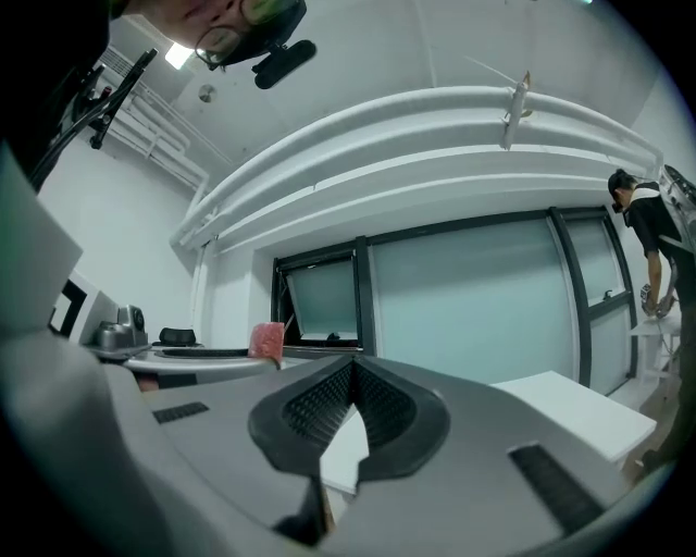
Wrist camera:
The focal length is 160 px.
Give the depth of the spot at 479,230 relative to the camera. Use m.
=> Approximately 1.03 m.
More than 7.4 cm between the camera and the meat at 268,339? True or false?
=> True.
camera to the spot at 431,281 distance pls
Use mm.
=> Approximately 1101 mm.
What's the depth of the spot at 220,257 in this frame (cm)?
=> Approximately 165 cm.
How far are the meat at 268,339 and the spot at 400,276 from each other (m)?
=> Approximately 1.16 m.
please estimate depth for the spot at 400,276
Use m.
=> Approximately 1.19 m.
